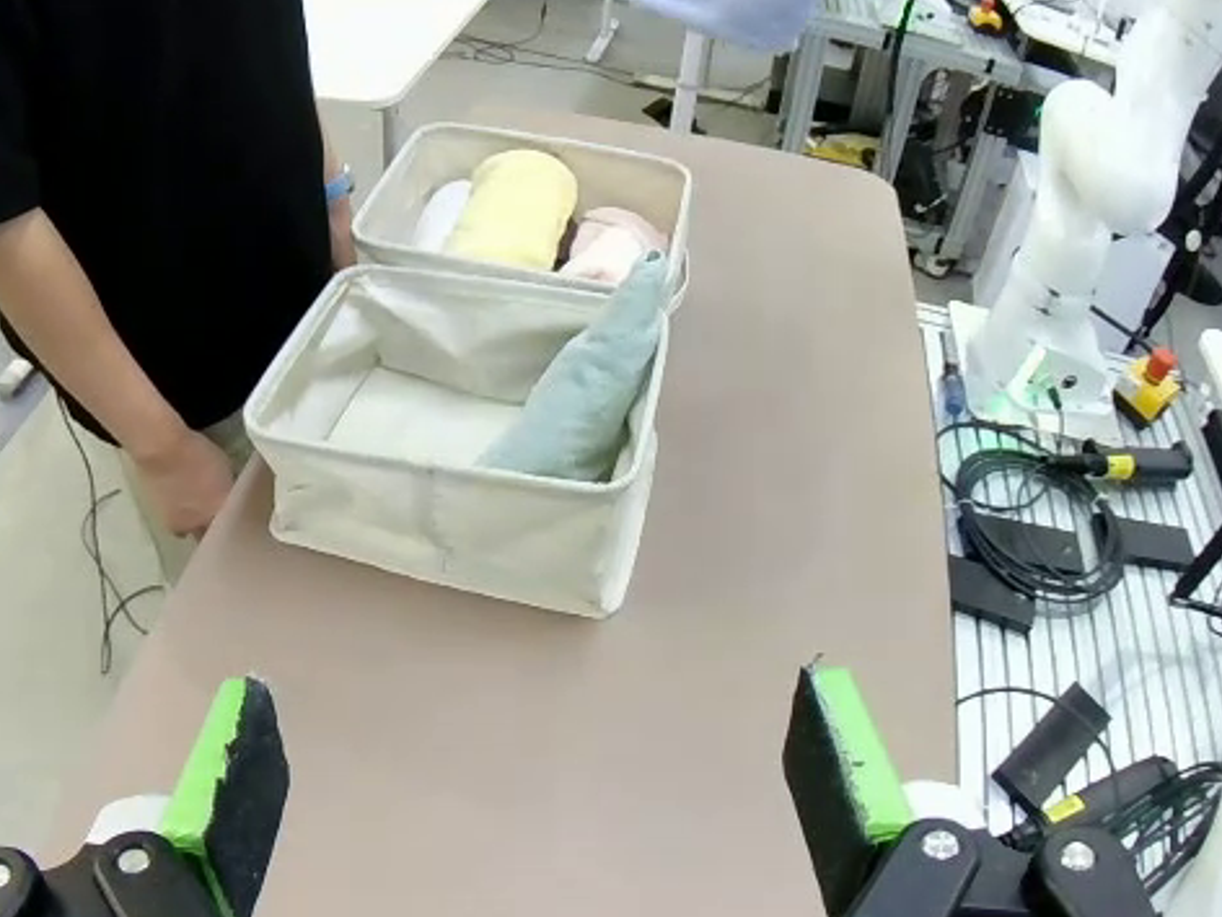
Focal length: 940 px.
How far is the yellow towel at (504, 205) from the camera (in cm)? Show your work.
Physical size ≈ 9.4 cm
Edges: (471, 193), (565, 229)
Size in the image = √((565 − 471)² + (229 − 193)²) = 101 px
Distance from the camera = focal length × physical size ÷ size in the image = 940 × 9.4 ÷ 101 = 87.5 cm
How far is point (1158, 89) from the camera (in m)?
0.762
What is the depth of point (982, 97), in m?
2.349
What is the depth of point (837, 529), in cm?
75.2
